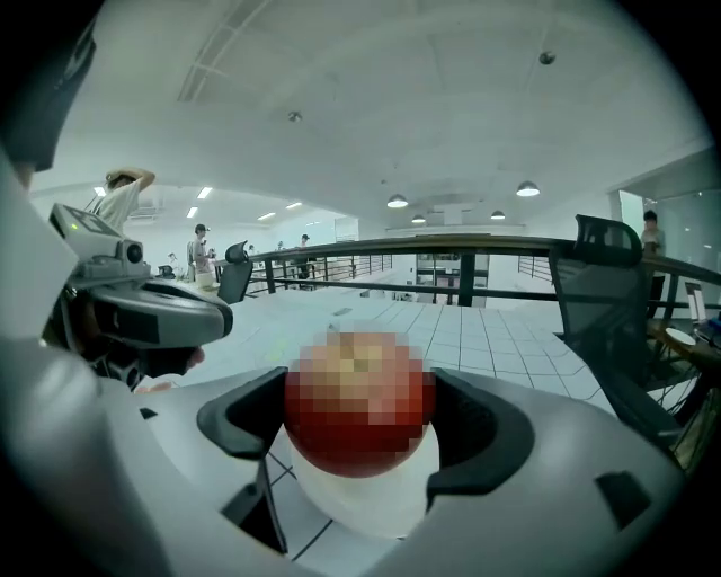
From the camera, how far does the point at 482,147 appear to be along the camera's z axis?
2653mm

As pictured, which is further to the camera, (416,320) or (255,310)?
(255,310)

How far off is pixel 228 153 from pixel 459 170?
17.122 feet

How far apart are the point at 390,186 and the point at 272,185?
353.9 cm

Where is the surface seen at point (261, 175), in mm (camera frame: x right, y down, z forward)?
(-1743, -1972, 2499)

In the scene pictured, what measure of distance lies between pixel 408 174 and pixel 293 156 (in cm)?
307.7

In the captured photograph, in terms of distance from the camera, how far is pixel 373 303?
2.249 ft

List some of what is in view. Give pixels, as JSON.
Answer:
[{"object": "apple", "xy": [357, 406]}, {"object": "plate", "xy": [361, 508]}]

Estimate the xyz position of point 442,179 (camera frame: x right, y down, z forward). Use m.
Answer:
(2.447, -3.096, 4.244)

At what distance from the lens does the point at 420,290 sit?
781mm

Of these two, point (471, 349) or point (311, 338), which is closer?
point (471, 349)

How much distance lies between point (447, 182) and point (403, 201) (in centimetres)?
204.2

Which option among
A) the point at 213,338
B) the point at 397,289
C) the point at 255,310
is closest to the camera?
the point at 213,338

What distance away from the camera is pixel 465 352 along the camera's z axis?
1.012 feet

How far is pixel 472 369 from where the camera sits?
0.834ft

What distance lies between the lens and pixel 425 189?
4.872 meters

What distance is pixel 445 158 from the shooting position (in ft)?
10.981

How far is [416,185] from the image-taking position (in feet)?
15.378
